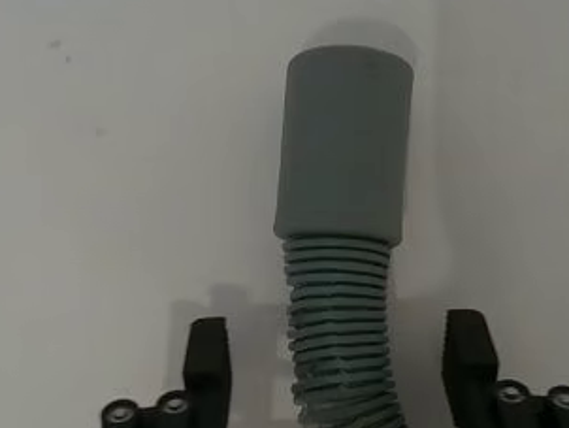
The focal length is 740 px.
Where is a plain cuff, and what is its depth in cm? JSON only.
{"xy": [345, 144], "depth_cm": 13.9}
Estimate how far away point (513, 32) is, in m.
0.16
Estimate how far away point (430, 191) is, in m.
0.16
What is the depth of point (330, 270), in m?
0.15
